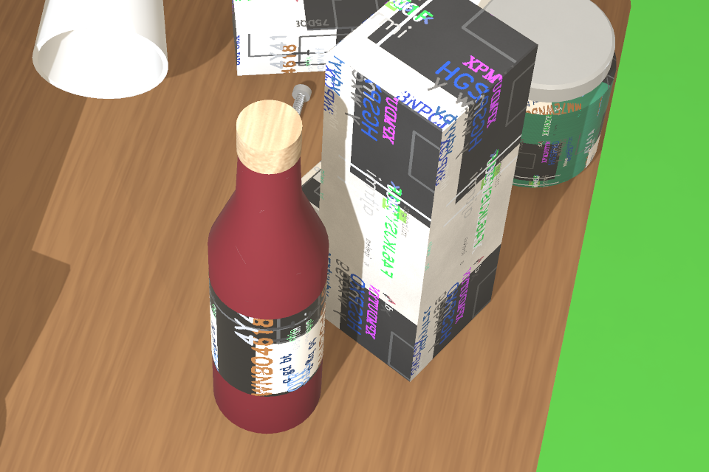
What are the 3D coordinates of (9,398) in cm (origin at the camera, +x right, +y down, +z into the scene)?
(-18.9, 8.9, 101.1)

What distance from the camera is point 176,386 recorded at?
102.0cm

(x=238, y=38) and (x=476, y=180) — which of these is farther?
(x=238, y=38)

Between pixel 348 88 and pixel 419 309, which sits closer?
pixel 348 88

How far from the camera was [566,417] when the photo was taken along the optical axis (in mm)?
1850

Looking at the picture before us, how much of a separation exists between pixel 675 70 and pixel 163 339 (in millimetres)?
1215

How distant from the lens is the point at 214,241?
89.9 centimetres

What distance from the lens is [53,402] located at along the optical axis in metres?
1.011

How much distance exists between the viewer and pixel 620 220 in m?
1.997

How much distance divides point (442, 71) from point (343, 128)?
6.5 cm

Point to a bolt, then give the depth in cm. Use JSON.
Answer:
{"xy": [300, 96], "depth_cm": 113.4}

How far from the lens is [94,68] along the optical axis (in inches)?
42.34

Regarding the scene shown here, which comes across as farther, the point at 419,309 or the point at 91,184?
the point at 91,184

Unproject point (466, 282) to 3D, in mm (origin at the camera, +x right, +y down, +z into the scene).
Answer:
(61, 26, 1004)

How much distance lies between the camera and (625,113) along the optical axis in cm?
208.4

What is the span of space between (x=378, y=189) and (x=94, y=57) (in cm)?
24.3

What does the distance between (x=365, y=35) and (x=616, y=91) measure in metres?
1.263

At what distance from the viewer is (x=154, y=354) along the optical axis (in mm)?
1031
